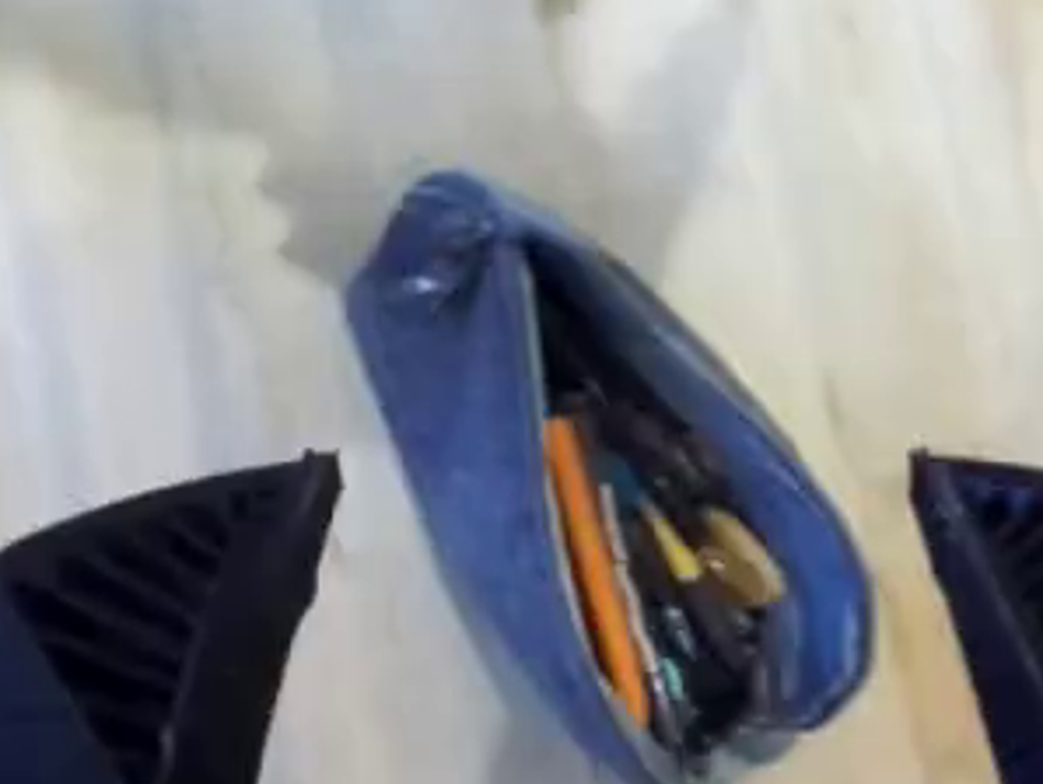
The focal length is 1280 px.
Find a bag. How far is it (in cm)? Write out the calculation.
Position in the image: (498, 428)
Edge pixels: (379, 236), (796, 736)
Apparent size = sqrt((796 - 379)**2 + (736 - 236)**2) = 651 px
Real size ~ 22.8 cm
Distance = focal length * real size / apparent size = 1280 * 22.8 / 651 = 44.8 cm
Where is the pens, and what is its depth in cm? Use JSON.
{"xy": [652, 586], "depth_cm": 45.7}
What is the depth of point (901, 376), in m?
0.549
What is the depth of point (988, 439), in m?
0.556
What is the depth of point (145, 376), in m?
0.443
